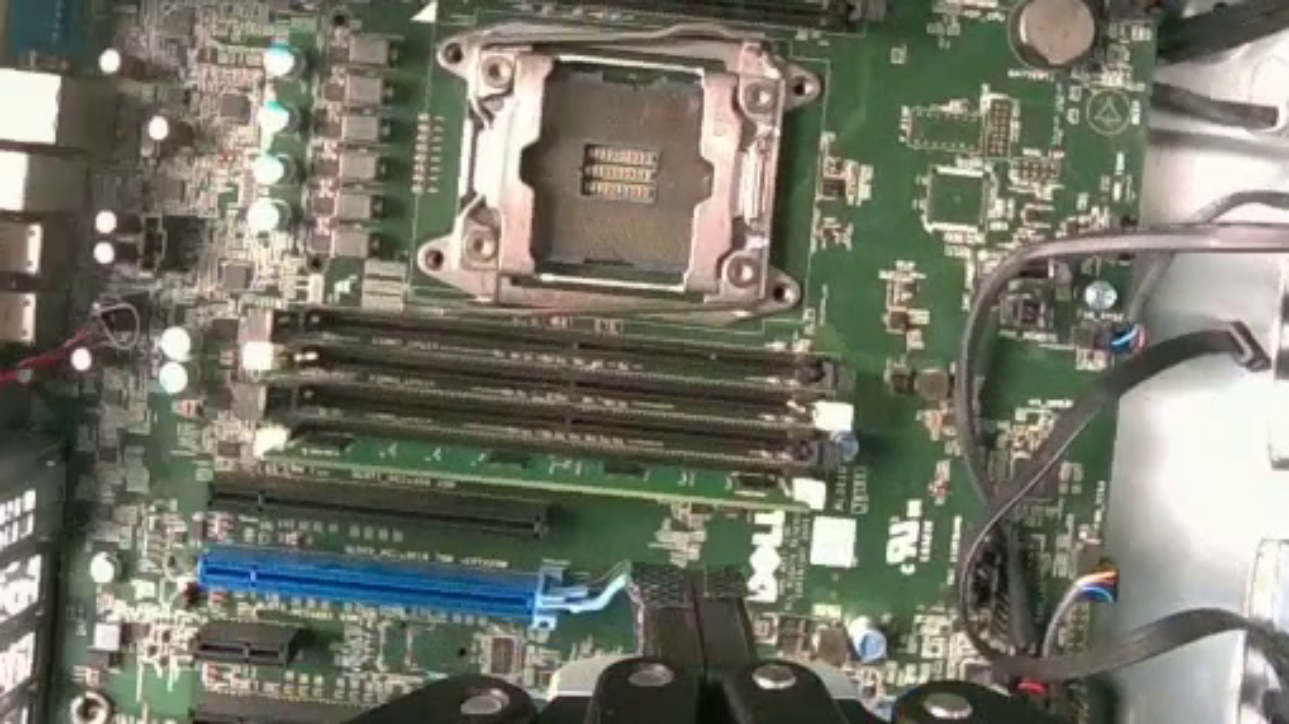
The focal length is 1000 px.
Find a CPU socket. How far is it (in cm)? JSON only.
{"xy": [619, 178], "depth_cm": 27.0}
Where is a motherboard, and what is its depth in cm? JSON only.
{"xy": [545, 206], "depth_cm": 26.9}
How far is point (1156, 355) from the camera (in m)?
0.26
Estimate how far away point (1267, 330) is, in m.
0.29
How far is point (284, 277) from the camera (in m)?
0.27
